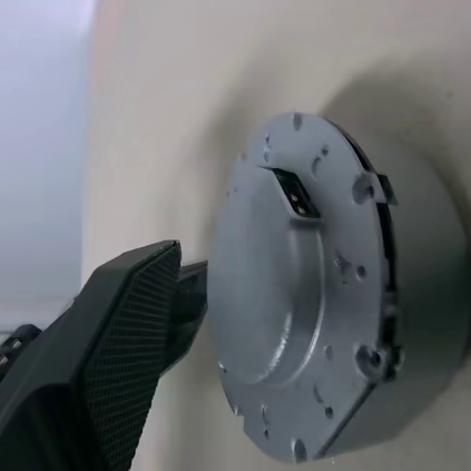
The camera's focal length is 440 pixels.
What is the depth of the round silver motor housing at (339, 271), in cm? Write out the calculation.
Actual size ≈ 7.3 cm
Opposite edges: (329, 121), (351, 449)
Size in pixels = √((351 − 329)² + (449 − 121)²) = 329 px
Distance from the camera = focal length × actual size / size in pixels = 440 × 7.3 / 329 = 9.8 cm
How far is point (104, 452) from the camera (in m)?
0.06
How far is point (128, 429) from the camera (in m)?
0.07
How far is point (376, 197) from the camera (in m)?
0.08
